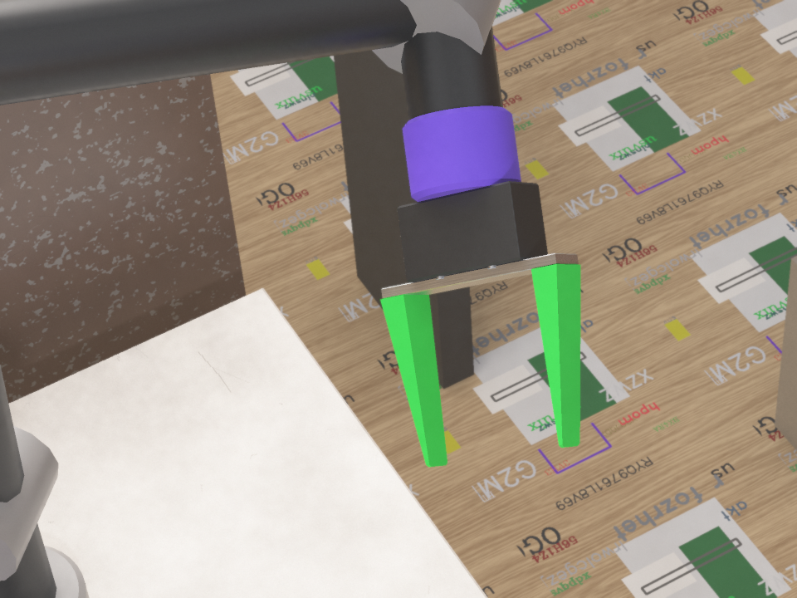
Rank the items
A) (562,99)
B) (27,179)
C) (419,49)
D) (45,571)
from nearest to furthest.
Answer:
(419,49) → (45,571) → (27,179) → (562,99)

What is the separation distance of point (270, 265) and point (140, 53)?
175.1 cm

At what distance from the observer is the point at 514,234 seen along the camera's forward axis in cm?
123.6

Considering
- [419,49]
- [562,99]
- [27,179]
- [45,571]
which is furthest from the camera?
[562,99]

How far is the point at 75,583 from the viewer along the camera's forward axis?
1509 millimetres

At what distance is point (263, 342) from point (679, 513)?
1071 mm

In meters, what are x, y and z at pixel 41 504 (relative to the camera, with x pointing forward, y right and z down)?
(1.426, -0.218, 0.125)

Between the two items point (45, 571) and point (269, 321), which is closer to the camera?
point (45, 571)

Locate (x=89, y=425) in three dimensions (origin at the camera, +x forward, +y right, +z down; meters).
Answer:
(1.640, -0.217, 0.089)

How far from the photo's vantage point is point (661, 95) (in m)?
3.094

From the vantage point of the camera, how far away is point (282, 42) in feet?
4.004

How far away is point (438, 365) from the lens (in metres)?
2.757

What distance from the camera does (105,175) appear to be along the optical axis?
1.656 metres

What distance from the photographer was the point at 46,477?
4.691ft

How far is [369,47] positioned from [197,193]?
1.574ft

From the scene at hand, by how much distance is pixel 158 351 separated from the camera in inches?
66.19

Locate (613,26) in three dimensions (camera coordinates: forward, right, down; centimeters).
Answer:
(318.7, 29.4, -37.1)

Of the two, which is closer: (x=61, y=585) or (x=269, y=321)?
(x=61, y=585)

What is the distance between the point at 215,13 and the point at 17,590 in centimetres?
44.2

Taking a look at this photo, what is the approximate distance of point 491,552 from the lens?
262.5 cm

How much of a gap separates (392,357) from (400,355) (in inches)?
60.64

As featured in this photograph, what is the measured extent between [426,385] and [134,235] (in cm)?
48.4

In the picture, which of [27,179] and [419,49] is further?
[27,179]
